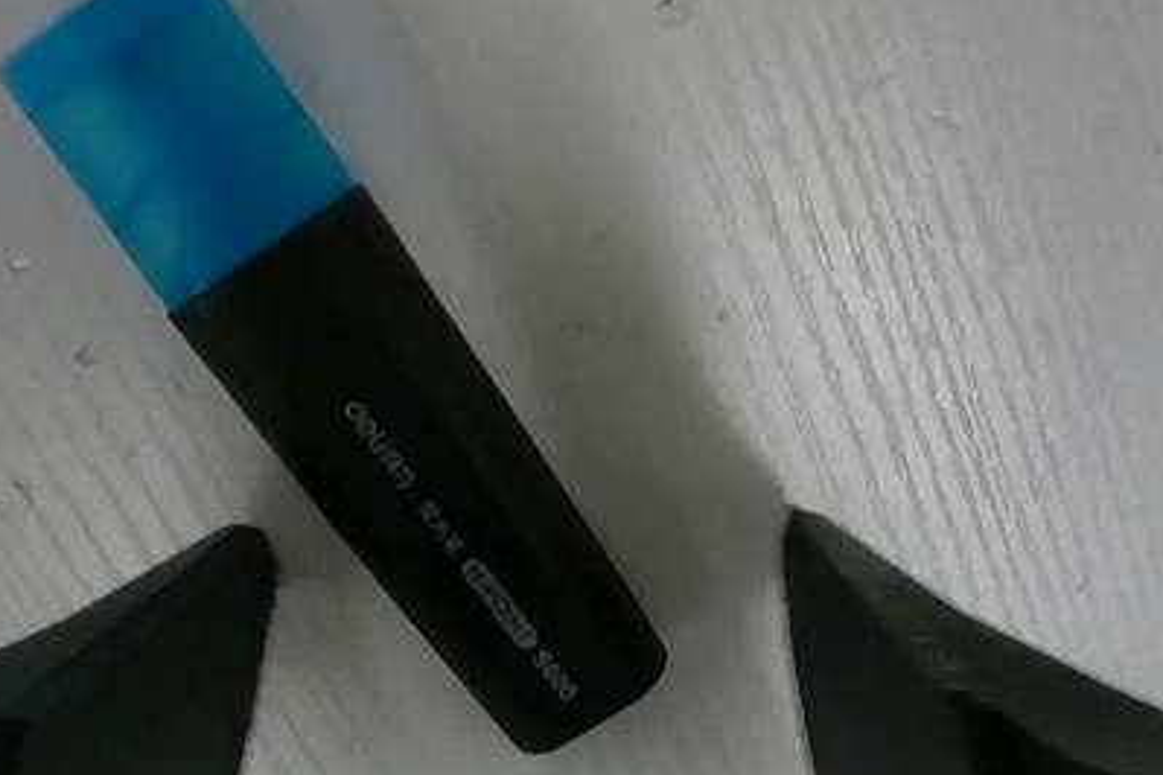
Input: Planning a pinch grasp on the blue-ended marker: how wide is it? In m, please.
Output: 0.025 meters
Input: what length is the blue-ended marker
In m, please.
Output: 0.103 meters
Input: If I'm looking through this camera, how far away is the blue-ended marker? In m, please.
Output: 0.127 meters
